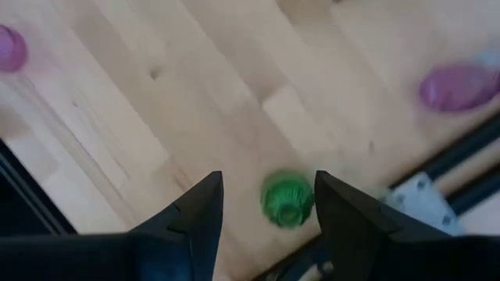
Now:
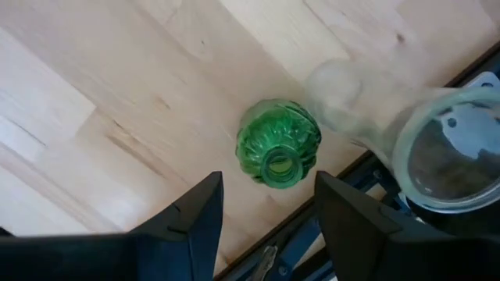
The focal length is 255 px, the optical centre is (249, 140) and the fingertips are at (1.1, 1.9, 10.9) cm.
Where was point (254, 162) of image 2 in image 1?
[272, 209]
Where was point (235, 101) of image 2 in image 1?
[263, 169]
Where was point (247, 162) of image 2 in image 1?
[267, 208]
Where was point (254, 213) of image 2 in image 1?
[263, 250]
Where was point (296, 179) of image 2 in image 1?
[297, 223]
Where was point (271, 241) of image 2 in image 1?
[272, 272]
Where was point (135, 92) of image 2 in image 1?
[199, 151]
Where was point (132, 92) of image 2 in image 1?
[197, 151]
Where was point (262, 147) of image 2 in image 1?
[279, 200]
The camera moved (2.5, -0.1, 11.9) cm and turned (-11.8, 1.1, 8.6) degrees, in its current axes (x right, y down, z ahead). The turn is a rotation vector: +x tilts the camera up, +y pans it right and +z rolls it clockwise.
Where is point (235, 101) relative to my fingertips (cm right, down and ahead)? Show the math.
Match in image 1: (263, 169)
Lens distortion: small
Without the rotation = (263, 169) rotated by (11.8, -1.1, -8.6) degrees = (258, 114)
Disparity in x = 258 - 235 = 23 px
Pixels from centre = 258 - 249 = 9 px
Depth = (focal length · move right - pixels from centre · move ahead) / disparity = (255 · 2.5 - 9 · 11.9) / 23 = (637.5 - 107.1) / 23 = 530.4 / 23 = 23.1 cm
Right of the camera = (x - centre x) · depth / focal length = (235 - 249) · 23.1 / 255 = -1.3 cm
Down from the camera = (y - centre y) · depth / focal length = (101 - 140) · 23.1 / 255 = -3.5 cm
Offset = (right, down, depth) - fingertips = (-1.3, -3.5, 23.1) - (1.1, 1.9, 10.9) = (-2.4, -5.4, 12.2) cm
If I closed now, would that point be between the fingertips? no
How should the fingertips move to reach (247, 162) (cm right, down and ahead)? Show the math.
Match in image 1: (267, 208)
Lens distortion: small, but the point shifts too little to triangulate reliably
Depth ≈ 17.5 cm
Right of the camera = (x - centre x) · depth / focal length = (247 - 249) · 17.5 / 255 = -0.1 cm
Down from the camera = (y - centre y) · depth / focal length = (162 - 140) · 17.5 / 255 = 1.5 cm
Offset = (right, down, depth) - fingertips = (-0.1, 1.5, 17.5) - (1.1, 1.9, 10.9) = (-1.2, -0.4, 6.6) cm
If I closed now, would that point be between the fingertips? no
